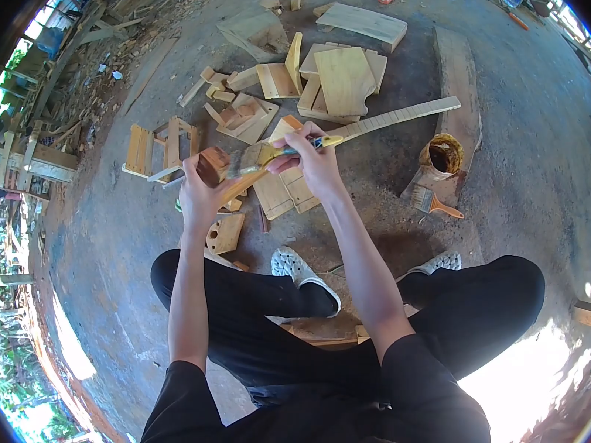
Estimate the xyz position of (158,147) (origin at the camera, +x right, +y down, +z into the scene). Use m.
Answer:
(-0.690, -0.376, 0.952)

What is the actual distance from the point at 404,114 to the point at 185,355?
0.89 m

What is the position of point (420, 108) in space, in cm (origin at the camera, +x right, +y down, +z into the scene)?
(42.0, -38.6, 61.4)

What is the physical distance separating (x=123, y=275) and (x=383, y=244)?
127.9 centimetres

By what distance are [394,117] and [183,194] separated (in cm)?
66.9

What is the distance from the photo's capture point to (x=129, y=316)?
928mm

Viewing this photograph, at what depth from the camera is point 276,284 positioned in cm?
58.9

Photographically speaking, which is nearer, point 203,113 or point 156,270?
point 156,270

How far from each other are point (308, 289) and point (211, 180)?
415mm

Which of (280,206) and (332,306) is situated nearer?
(332,306)

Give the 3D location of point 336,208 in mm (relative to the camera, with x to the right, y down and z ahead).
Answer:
(68, -22, 378)

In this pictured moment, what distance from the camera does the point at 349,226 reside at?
1.235ft

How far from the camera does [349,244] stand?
0.38 m

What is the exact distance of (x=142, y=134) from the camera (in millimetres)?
726

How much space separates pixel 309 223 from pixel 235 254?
30.2 centimetres

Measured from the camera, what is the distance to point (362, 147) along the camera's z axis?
0.74 meters

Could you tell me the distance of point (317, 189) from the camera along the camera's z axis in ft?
1.24

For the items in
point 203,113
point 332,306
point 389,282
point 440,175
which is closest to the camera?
point 389,282

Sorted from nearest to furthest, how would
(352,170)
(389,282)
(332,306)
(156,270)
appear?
(389,282) < (156,270) < (332,306) < (352,170)

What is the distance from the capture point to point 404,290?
519mm

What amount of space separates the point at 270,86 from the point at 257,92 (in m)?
0.15

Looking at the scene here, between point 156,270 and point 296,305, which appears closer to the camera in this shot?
point 156,270

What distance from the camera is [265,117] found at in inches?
32.44
